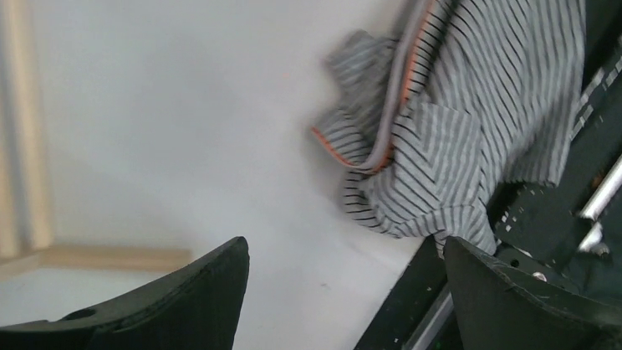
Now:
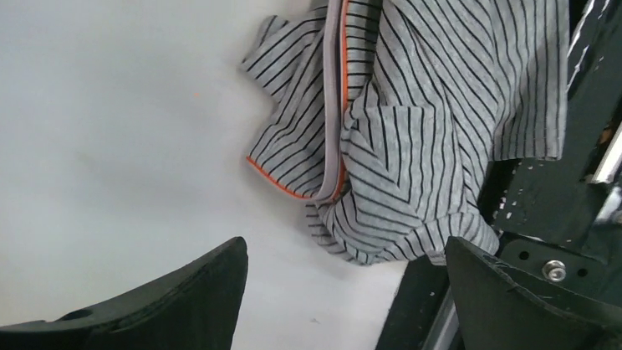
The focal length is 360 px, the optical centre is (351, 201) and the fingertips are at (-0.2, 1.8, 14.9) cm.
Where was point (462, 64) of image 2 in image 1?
[496, 92]
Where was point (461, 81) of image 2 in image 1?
[492, 104]
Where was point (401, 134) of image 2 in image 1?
[442, 127]
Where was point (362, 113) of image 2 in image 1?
[416, 106]
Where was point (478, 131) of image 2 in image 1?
[498, 145]
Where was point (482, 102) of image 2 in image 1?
[505, 125]
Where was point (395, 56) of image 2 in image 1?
[449, 72]
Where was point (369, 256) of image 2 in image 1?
[392, 225]
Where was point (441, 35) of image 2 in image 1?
[485, 68]
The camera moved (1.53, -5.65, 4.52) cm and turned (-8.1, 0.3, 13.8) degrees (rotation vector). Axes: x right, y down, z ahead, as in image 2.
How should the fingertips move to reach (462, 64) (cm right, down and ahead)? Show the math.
Same point in image 1: (496, 92)
Lens distortion: small
With the camera's turn undone = (496, 92) rotated by (8.1, -0.3, -13.8) degrees = (464, 0)
Parallax in y = 0 - 64 = -64 px
Pixels from centre = 0 - 201 = -201 px
Depth = (focal length · move down - pixels from centre · move ahead) / parallax = (360 · (-5.65) - (-201) · 4.52) / (-64) = (-2034 - (-908.52)) / (-64) = -1125.48 / (-64) = 17.6 cm
Right of the camera = (x - centre x) · depth / focal length = (462 - 351) · 17.6 / 360 = 5.4 cm
Down from the camera = (y - centre y) · depth / focal length = (64 - 201) · 17.6 / 360 = -6.7 cm
From the fingertips = (right, down, depth) - fingertips = (5.4, -6.7, 17.6) - (-0.2, 1.8, 14.9) = (5.6, -8.5, 2.7) cm
Would closing now pinch that exact spot? no
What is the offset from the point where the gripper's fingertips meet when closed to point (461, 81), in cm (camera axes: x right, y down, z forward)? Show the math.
Same point in image 1: (492, 104)
Lens distortion: small
With the camera's turn undone = (492, 104) rotated by (8.1, -0.3, -13.8) degrees = (463, 14)
Parallax in y = 14 - 81 = -67 px
Pixels from centre = 14 - 201 = -187 px
Depth = (focal length · move down - pixels from centre · move ahead) / parallax = (360 · (-5.65) - (-187) · 4.52) / (-67) = (-2034 - (-845.24)) / (-67) = -1188.76 / (-67) = 17.7 cm
Right of the camera = (x - centre x) · depth / focal length = (461 - 351) · 17.7 / 360 = 5.4 cm
Down from the camera = (y - centre y) · depth / focal length = (81 - 201) · 17.7 / 360 = -5.9 cm
From the fingertips = (right, down, depth) - fingertips = (5.4, -5.9, 17.7) - (-0.2, 1.8, 14.9) = (5.6, -7.7, 2.8) cm
Would closing now pinch that exact spot? no
